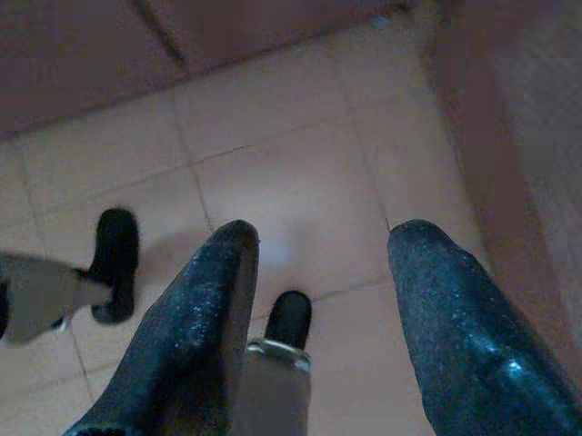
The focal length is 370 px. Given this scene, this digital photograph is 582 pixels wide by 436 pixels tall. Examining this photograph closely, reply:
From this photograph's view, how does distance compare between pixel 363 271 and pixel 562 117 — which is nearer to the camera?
pixel 562 117

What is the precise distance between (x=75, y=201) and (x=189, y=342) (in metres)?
0.695

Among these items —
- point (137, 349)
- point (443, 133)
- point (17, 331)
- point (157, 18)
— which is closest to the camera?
point (137, 349)

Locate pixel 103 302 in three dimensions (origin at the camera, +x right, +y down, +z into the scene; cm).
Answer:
(-29.7, 14.0, 56.6)

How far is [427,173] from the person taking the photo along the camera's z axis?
63.4cm

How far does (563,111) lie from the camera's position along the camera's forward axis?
0.308 metres

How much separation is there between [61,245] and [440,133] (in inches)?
27.55

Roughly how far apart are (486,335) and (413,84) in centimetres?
66.0

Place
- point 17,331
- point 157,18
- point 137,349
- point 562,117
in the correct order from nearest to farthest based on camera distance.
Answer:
point 137,349, point 562,117, point 17,331, point 157,18

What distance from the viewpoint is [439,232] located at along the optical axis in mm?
87

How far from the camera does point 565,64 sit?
0.295 metres

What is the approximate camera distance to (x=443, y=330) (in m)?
0.065

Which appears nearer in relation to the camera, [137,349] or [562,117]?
[137,349]

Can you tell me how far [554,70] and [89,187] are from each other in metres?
0.678

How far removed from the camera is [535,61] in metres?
0.326

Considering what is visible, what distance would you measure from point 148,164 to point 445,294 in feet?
2.135

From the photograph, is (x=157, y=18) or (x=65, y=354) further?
(x=65, y=354)

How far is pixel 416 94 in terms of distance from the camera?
25.22 inches

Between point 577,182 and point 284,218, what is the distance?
0.420 meters

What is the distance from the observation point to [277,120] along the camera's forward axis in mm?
642

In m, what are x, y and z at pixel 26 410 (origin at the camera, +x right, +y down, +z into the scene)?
(-0.472, 0.349, 0.642)

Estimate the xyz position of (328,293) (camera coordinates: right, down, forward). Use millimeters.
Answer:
(63, 139, 633)

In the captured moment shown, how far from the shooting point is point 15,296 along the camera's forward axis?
357 millimetres
